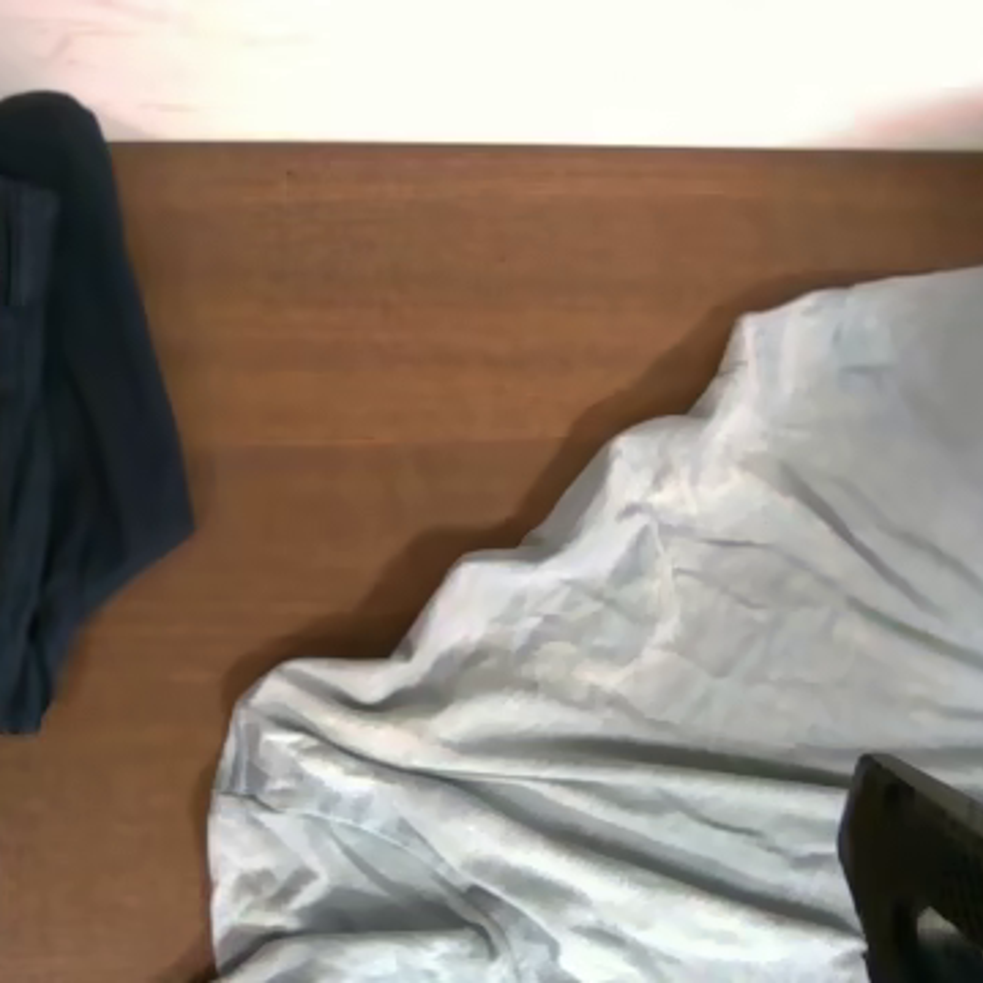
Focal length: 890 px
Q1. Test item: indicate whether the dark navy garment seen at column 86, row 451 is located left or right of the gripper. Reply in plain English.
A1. The answer is left.

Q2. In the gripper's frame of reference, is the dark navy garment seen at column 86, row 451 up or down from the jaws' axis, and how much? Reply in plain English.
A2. You'd move 75 mm down.

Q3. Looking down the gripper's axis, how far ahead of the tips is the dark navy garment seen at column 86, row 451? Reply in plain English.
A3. 269 mm from the fingertips.

